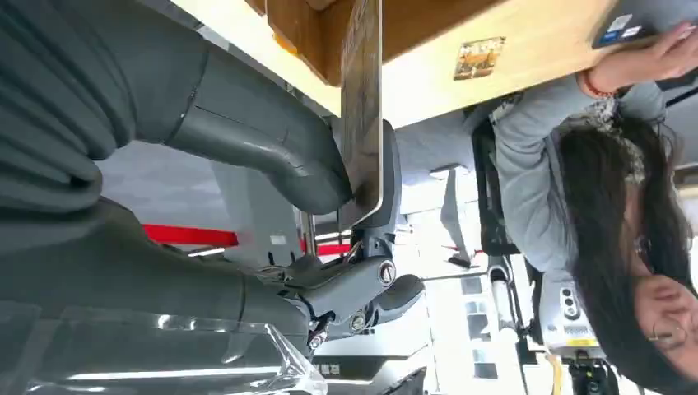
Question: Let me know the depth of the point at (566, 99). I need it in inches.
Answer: 22.5

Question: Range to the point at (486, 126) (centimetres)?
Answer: 86.4

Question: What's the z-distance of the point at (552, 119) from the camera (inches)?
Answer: 23.7

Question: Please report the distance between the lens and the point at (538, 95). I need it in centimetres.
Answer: 59.5

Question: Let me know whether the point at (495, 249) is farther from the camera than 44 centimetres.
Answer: yes

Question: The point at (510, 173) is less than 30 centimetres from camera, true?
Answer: no

